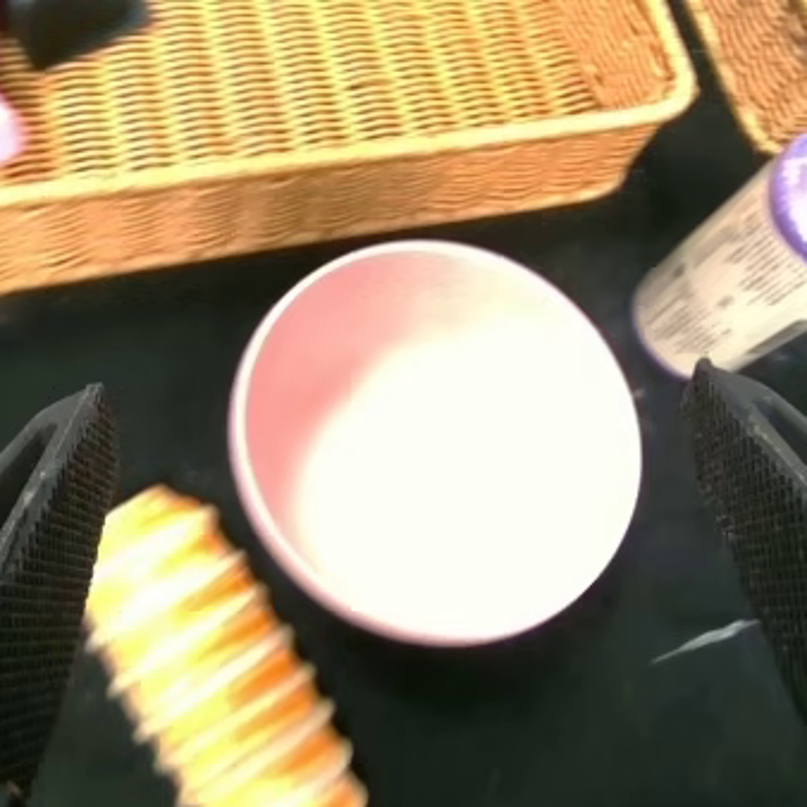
How wide must the gripper open to fit around the pink bowl?
Answer: Around 15.0 centimeters, I'd say.
